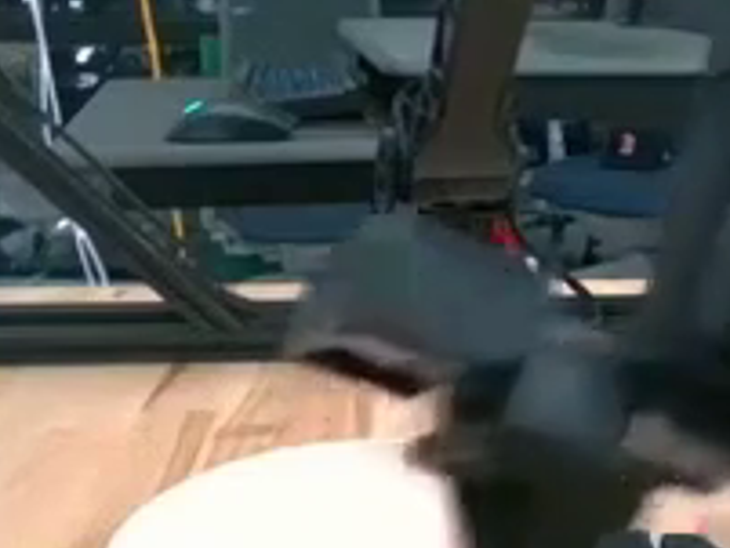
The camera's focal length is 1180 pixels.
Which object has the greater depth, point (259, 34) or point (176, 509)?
point (259, 34)
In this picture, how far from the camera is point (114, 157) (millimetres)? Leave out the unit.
1174
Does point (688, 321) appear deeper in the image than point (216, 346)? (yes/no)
no
